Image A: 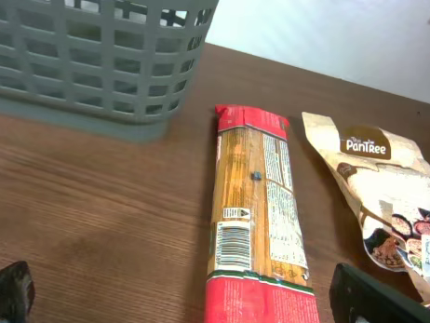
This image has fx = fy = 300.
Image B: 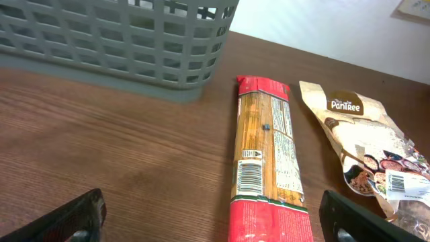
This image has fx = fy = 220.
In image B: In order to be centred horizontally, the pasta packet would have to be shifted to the left.
